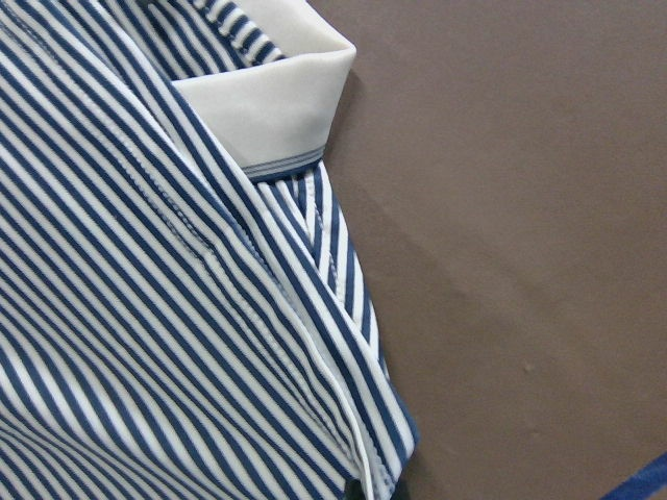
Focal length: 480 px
The estimated depth of the surface at column 87, row 223 from the camera is 17 cm.
The camera is separated from the surface at column 499, row 70 by 18 cm.
The surface at column 348, row 44 is at a depth of 17 cm.
A straight line from the surface at column 87, row 223 to the surface at column 532, row 136 would be 16 cm long.
Relative to the camera, the surface at column 402, row 363 sits at a depth of 18 cm.
